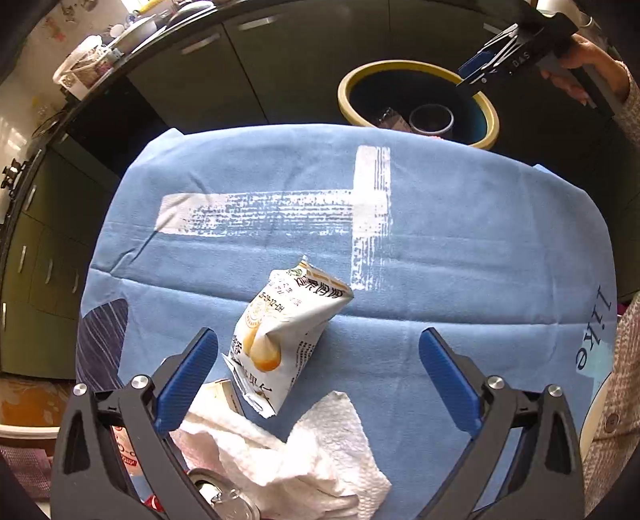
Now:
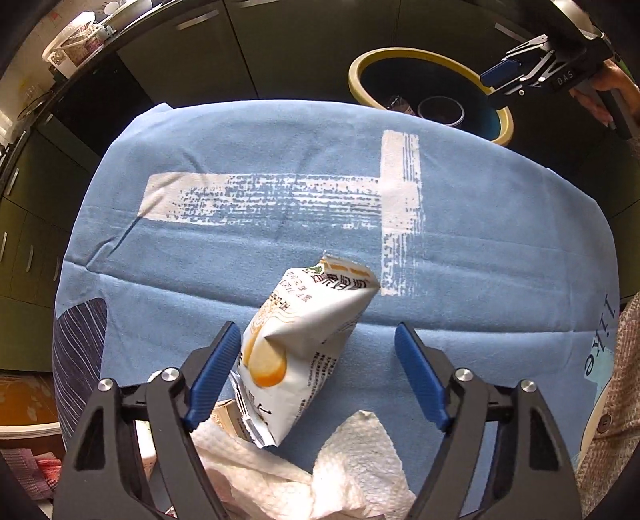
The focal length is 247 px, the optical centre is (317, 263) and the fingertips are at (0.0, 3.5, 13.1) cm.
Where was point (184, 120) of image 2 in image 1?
[191, 146]
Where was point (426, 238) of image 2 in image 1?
[393, 239]
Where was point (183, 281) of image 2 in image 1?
[192, 282]
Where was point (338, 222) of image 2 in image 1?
[315, 230]
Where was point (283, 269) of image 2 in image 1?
[270, 270]
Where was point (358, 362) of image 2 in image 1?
[331, 346]
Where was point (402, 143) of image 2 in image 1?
[374, 157]
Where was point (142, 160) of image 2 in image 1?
[156, 182]
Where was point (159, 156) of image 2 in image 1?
[170, 179]
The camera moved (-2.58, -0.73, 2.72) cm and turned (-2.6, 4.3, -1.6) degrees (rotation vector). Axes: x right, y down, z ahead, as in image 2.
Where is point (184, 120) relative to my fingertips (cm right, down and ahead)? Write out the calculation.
Same point in image 1: (191, 146)
Lens distortion: too large to triangulate
Depth by eye ≈ 17.4 cm
Right of the camera ≈ -12.2 cm
Down from the camera ≈ -13.2 cm
Offset = (right, down, depth) − fingertips = (-12.2, -13.2, 17.4) − (0.0, 3.5, 13.1) = (-12.2, -16.7, 4.3) cm
If I closed now, would that point be between the fingertips? no
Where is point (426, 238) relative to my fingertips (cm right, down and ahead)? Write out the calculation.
Same point in image 1: (393, 239)
Lens distortion: too large to triangulate
Depth by eye ≈ 13.8 cm
Right of the camera ≈ 6.6 cm
Down from the camera ≈ -1.5 cm
Offset = (right, down, depth) − fingertips = (6.6, -1.5, 13.8) − (0.0, 3.5, 13.1) = (6.6, -5.0, 0.7) cm
If I closed now, would that point be between the fingertips? no
